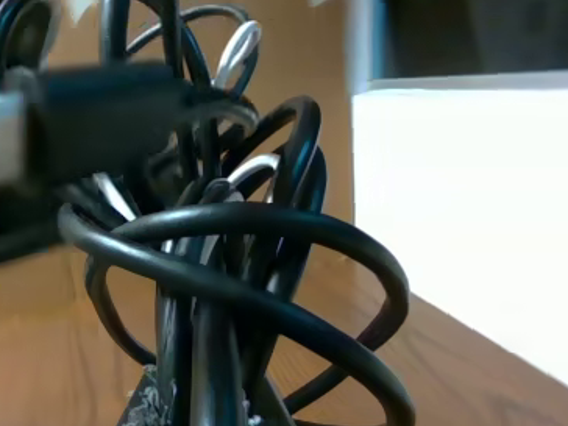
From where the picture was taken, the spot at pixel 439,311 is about 90.5 cm away.
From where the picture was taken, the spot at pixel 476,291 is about 82.9 cm away.
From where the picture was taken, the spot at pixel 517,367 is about 74.0 cm away.
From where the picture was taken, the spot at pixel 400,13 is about 99.5 cm away.
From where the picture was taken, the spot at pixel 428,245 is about 92.2 cm away.
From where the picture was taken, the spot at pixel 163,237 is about 9.4 cm away.
